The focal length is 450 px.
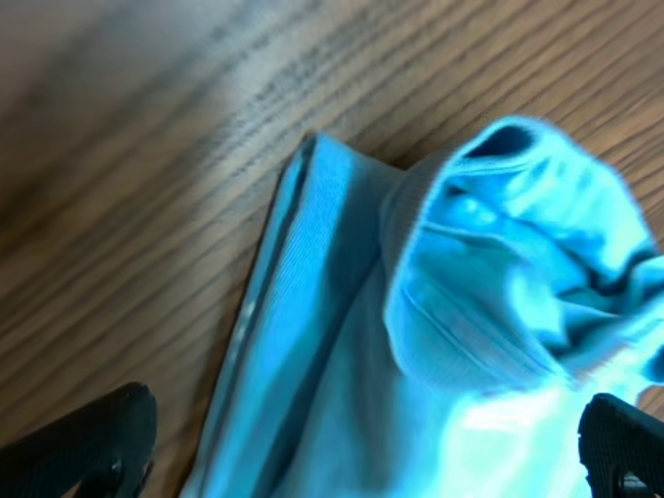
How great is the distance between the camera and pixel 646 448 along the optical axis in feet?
0.23

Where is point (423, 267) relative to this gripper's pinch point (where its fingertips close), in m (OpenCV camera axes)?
(0.025, -0.027, 0.059)

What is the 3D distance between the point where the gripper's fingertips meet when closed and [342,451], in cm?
7.3

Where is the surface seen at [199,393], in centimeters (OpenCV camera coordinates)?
(-4.5, 5.0, 15.9)

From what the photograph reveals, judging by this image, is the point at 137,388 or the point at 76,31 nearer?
the point at 137,388

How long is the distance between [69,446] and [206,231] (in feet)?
0.27

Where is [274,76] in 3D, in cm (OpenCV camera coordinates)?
(-1.7, -5.2, 13.8)

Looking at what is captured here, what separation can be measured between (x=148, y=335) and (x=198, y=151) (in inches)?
2.39

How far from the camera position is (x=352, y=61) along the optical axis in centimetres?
14.4

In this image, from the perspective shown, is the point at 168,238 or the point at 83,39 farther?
the point at 168,238

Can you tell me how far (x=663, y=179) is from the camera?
203mm

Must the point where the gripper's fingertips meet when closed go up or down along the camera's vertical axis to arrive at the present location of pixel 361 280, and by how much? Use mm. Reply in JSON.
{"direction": "up", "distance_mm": 23}

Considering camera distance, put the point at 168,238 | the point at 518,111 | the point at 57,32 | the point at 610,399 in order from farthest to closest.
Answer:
1. the point at 518,111
2. the point at 168,238
3. the point at 57,32
4. the point at 610,399

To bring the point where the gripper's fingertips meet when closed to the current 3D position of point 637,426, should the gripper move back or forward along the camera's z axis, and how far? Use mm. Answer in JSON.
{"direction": "back", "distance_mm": 23}

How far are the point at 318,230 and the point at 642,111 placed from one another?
0.16 m

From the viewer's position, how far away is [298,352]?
0.16 meters

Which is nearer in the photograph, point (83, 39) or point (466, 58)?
point (83, 39)

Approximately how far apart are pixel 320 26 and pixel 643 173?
0.17m

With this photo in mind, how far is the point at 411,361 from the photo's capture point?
0.14 m

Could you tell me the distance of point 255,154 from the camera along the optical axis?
143 mm

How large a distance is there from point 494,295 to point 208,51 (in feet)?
0.38

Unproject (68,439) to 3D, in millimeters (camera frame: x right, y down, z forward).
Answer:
(-41, 30, 73)

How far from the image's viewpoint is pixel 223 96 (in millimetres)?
136

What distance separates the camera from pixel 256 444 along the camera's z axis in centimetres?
16.7

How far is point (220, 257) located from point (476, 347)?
0.09 meters

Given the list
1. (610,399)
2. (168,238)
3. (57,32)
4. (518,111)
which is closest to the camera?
(610,399)

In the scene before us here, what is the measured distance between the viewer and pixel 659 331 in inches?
6.52
